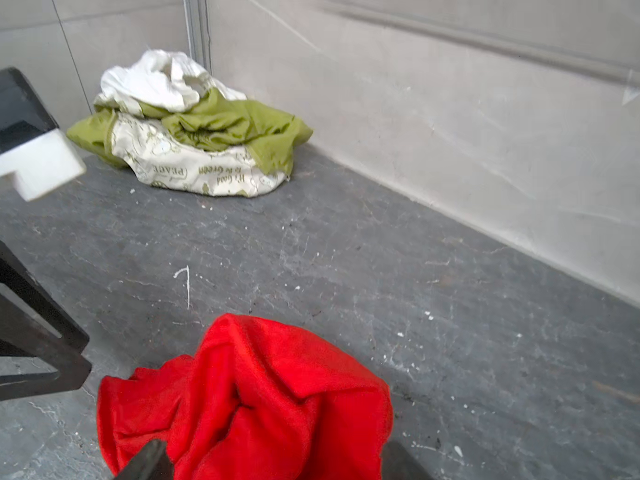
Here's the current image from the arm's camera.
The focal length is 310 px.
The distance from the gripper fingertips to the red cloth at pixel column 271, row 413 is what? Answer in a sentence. The red cloth at pixel column 271, row 413 lies roughly 107 mm from the fingertips.
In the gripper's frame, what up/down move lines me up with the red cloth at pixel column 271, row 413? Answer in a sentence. In the end effector's frame, the vertical correction needed to align with the red cloth at pixel column 271, row 413 is 74 mm down.
